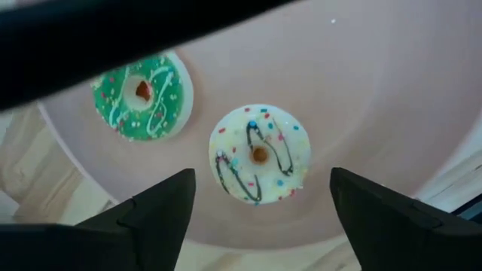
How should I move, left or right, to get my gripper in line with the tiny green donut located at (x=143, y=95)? Left.
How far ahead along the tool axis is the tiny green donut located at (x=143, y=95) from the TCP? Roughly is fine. 2 cm.
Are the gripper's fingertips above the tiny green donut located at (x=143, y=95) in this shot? No.
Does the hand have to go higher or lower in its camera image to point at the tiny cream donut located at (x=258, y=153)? Up.
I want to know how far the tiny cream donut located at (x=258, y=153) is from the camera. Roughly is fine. 11 cm.
